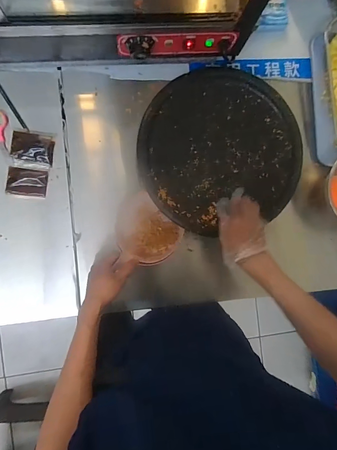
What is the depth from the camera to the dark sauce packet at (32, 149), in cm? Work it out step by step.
Edge pixels: (9, 149), (54, 149)
True size across the view ≈ 9.4 cm
Size in pixels = 54 − 9 = 45 px
Focal length ≈ 310 px
Depth = focal length × true size ÷ size in pixels = 310 × 9.4 ÷ 45 = 64.8 cm
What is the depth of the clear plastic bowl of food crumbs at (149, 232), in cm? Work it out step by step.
Edge pixels: (121, 204), (171, 254)
True size across the view ≈ 15.0 cm
Size in pixels = √((171 − 121)² + (254 − 204)²) = 71 px
Depth = focal length × true size ÷ size in pixels = 310 × 15.0 ÷ 71 = 65.5 cm
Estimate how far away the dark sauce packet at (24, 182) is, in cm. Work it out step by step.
Edge pixels: (6, 181), (47, 185)
True size across the view ≈ 8.6 cm
Size in pixels = √((47 − 6)² + (185 − 181)²) = 41 px
Depth = focal length × true size ÷ size in pixels = 310 × 8.6 ÷ 41 = 65.0 cm
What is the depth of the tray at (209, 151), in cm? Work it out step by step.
Edge pixels: (214, 67), (214, 236)
True size across the view ≈ 35.4 cm
Size in pixels = 236 − 67 = 169 px
Depth = focal length × true size ÷ size in pixels = 310 × 35.4 ÷ 169 = 64.9 cm
